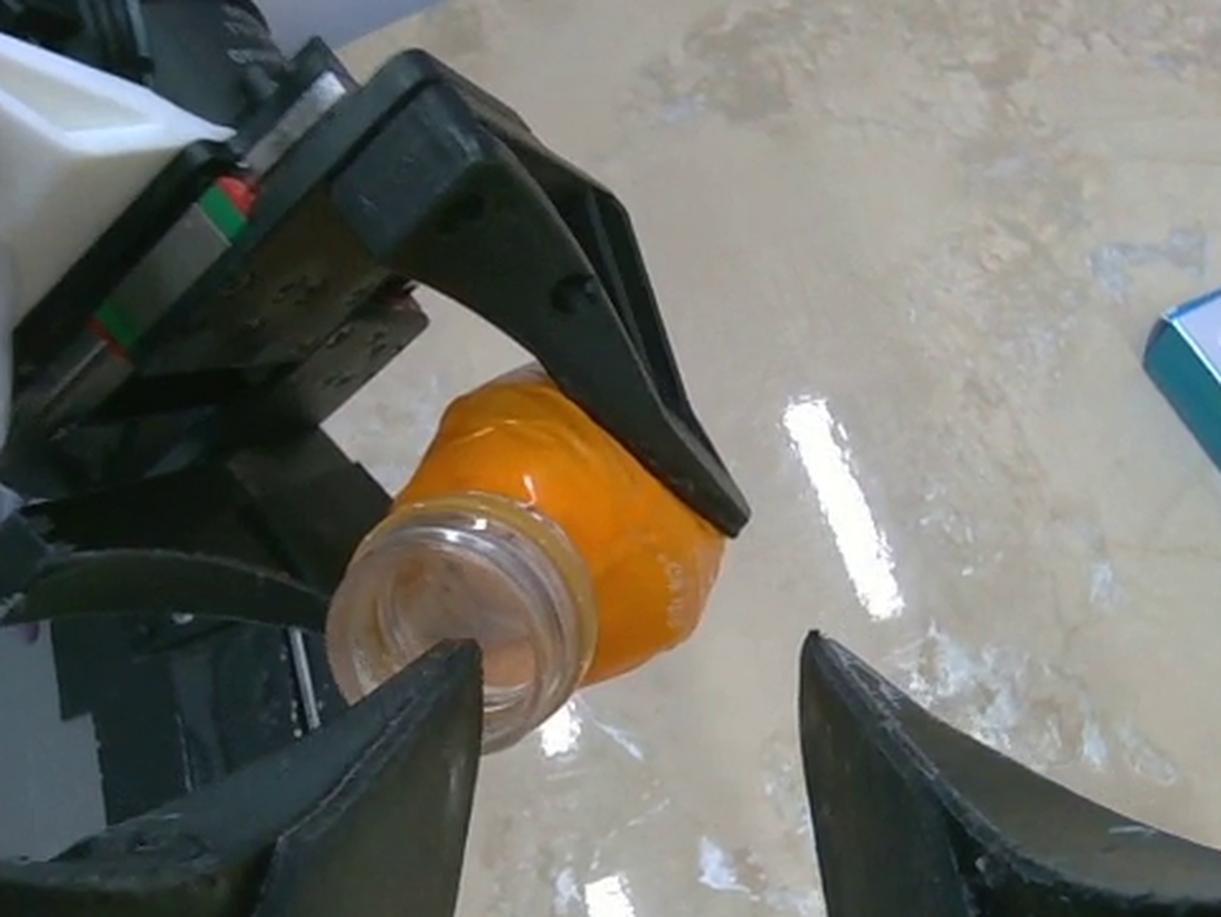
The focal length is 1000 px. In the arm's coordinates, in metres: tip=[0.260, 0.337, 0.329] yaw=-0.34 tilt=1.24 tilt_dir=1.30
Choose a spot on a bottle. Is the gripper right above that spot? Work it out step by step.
Bottle: at (533, 545)
Going straight down, the gripper lands at: (779, 819)
Offset right in the image ~ -0.014 m
Offset up in the image ~ 0.016 m
Image right, in the arm's axes = (cos(yaw), sin(yaw)) = (cos(-0.34), sin(-0.34)) = (0.943, -0.333)
Image up, in the arm's axes = (-sin(yaw), cos(yaw)) = (0.333, 0.943)
Move = offset right * image right + offset up * image up = -0.014 * (0.943, -0.333) + 0.016 * (0.333, 0.943) = (-0.008, 0.020) m
Goal = tip + move = (0.260, 0.337) + (-0.008, 0.020) = (0.252, 0.357) m
Distance to move = sqrt((-0.008)**2 + 0.020**2) = 0.022 m
Lined up (within 0.02 m)? 0.022 >= 0.02, so no
